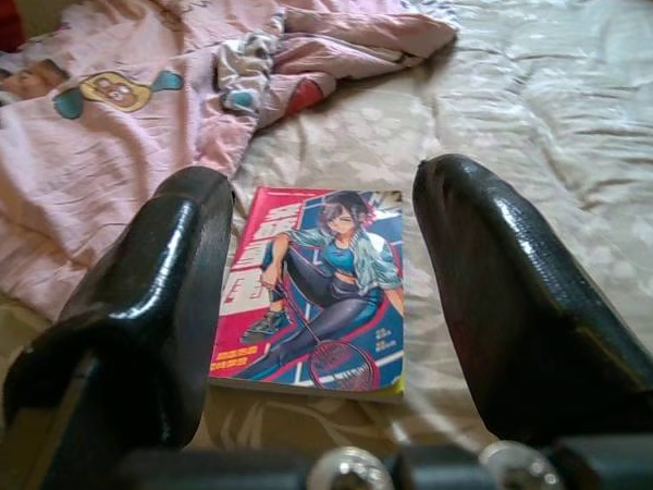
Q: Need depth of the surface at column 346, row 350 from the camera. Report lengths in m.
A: The surface at column 346, row 350 sits about 0.323 m away.
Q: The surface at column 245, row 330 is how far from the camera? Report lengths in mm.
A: Maybe 338 mm.
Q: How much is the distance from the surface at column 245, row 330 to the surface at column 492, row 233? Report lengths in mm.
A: 294 mm or so.
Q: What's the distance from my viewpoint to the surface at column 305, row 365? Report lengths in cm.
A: About 31.7 cm.
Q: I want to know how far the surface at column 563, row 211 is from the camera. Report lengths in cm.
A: Depth: 44.2 cm.
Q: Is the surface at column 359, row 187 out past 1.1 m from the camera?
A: no
